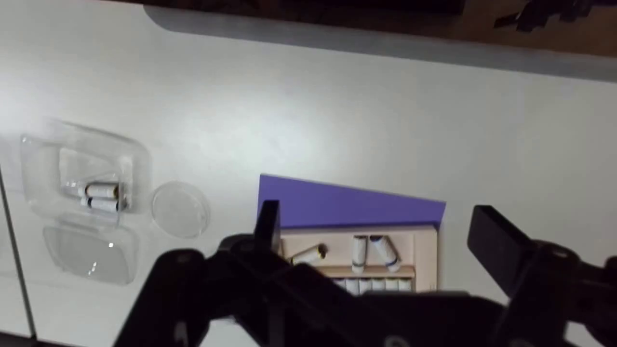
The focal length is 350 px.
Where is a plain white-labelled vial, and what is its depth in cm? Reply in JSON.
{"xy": [380, 241], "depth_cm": 62.9}
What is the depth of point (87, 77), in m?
0.614
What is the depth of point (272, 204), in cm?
14.8
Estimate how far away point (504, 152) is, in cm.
57.5
